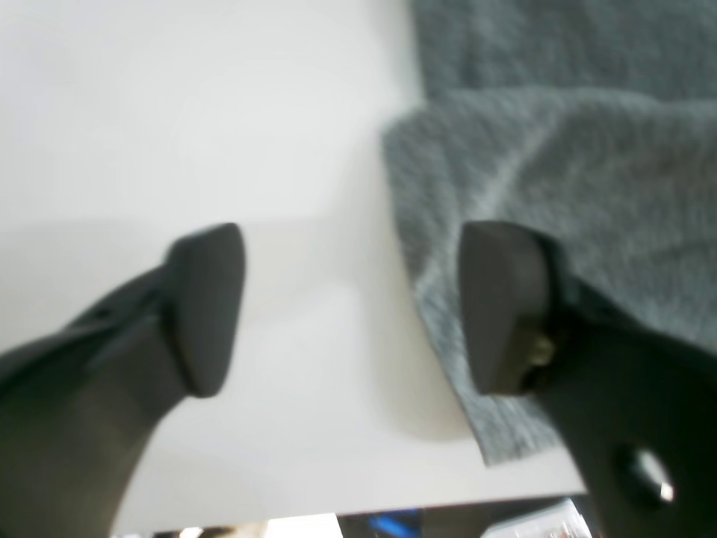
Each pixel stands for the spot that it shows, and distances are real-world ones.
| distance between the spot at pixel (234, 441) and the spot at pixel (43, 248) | 12.9 cm |
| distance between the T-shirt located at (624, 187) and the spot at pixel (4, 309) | 27.4 cm |
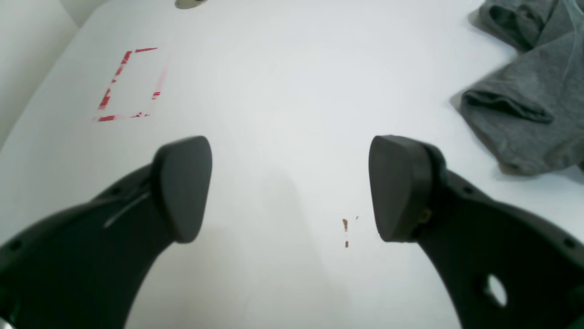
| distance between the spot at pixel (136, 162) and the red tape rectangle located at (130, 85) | 15.5 cm |
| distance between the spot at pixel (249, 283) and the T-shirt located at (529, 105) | 27.6 cm |
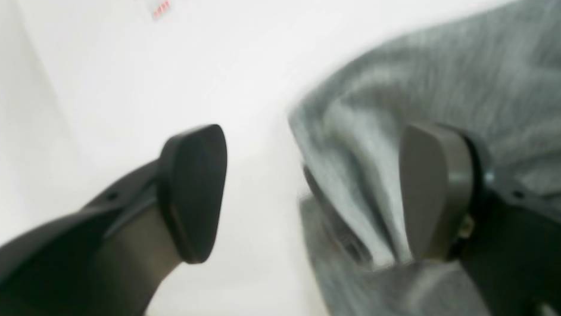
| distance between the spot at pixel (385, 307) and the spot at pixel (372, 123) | 13.2 cm |
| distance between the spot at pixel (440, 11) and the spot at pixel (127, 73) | 25.9 cm |
